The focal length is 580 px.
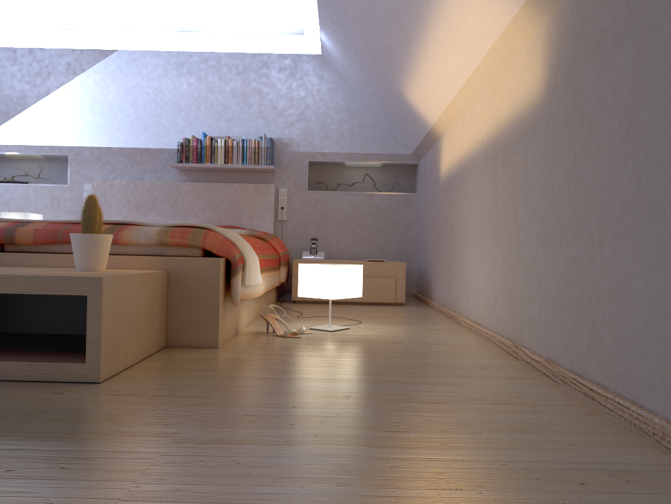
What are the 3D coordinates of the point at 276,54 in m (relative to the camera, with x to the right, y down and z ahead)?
(-0.55, -1.82, 5.34)

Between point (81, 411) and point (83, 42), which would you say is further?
point (83, 42)

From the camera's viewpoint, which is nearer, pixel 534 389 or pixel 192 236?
pixel 534 389

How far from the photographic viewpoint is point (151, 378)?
1753 millimetres

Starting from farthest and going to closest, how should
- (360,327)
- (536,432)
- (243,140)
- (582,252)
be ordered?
(243,140) → (360,327) → (582,252) → (536,432)

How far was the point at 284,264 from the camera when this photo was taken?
14.0 feet

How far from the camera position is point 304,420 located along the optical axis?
1355mm

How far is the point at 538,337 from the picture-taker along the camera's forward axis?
206 centimetres

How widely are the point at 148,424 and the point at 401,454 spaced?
57 cm

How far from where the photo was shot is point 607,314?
155 cm

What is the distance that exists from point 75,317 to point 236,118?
11.3 feet

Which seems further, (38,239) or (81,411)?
(38,239)

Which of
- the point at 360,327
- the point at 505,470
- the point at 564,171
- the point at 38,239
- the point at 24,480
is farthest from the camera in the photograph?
the point at 360,327

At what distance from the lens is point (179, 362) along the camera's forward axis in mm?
2005

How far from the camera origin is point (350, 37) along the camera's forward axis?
419 cm

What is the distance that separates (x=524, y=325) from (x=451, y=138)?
185 centimetres

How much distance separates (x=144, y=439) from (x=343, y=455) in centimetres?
41

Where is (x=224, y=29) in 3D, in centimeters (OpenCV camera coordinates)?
(-101, -201, 526)

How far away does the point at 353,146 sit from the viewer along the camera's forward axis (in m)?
5.34

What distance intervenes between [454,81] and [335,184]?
8.34ft

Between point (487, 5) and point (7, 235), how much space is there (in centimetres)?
216

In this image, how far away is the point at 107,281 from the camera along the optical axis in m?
1.71

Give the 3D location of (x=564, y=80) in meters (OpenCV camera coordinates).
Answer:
(0.74, -0.56, 1.88)
